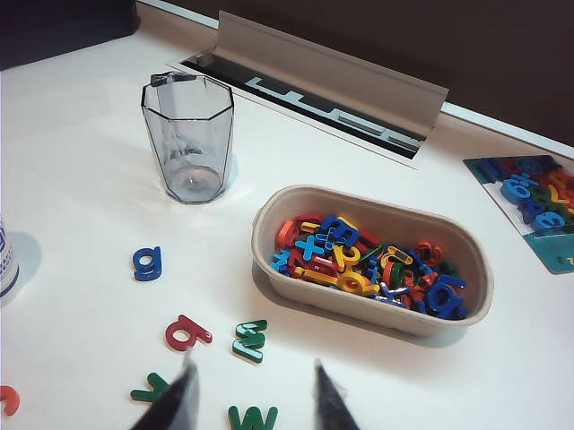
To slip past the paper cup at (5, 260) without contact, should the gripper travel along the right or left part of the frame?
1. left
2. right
2. right
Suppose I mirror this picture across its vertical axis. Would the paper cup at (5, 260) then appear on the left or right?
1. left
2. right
2. right
